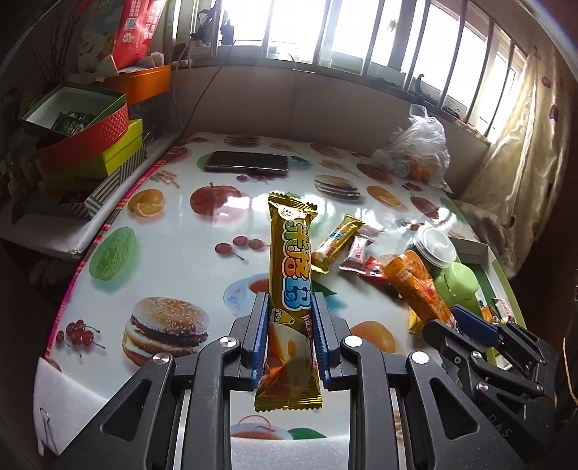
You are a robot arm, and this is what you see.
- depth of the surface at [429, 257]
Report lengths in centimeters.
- About 23.7 cm.
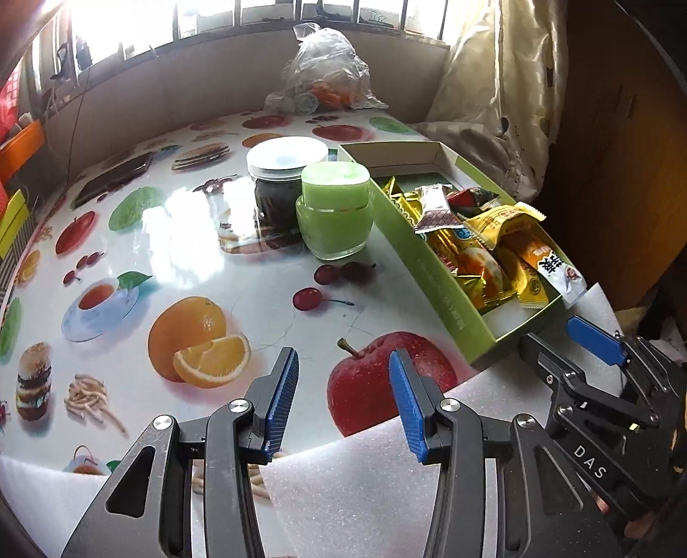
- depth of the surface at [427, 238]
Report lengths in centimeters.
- About 18.8 cm.
